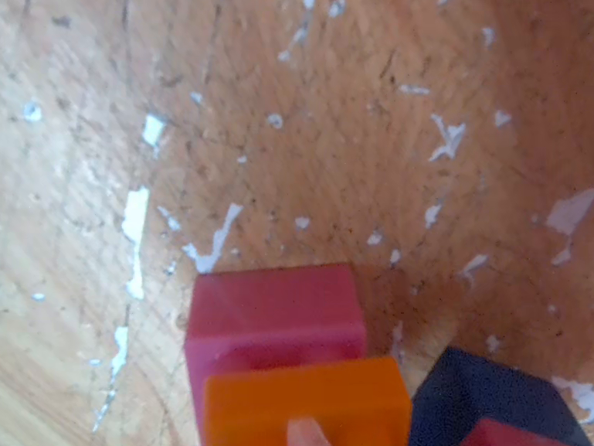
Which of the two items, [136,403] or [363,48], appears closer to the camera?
[363,48]

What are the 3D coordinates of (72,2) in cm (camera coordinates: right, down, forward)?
(-3.5, -3.2, 8.2)

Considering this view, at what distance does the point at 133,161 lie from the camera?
9.4 centimetres

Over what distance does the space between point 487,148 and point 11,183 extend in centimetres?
8.7

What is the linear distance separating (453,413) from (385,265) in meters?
0.032

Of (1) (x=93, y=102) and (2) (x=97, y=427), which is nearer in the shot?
(1) (x=93, y=102)

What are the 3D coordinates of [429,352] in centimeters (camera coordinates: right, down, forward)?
(3.0, 2.7, 11.8)

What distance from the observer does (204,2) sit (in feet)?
0.272

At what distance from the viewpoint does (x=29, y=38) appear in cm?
8.4

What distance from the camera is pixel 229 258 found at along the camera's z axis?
104mm

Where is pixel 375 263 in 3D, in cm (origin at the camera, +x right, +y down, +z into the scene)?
(1.6, 0.8, 10.7)

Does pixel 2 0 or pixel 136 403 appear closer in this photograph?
pixel 2 0

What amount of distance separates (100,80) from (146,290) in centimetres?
3.9

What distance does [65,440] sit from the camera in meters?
0.122

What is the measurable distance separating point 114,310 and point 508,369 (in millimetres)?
88

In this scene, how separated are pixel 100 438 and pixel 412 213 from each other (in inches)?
3.38

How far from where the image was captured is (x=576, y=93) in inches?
3.69

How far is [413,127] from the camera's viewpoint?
94 mm

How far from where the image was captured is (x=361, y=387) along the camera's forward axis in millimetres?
81

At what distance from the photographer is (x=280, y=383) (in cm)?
8.2

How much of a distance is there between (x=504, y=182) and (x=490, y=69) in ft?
0.070
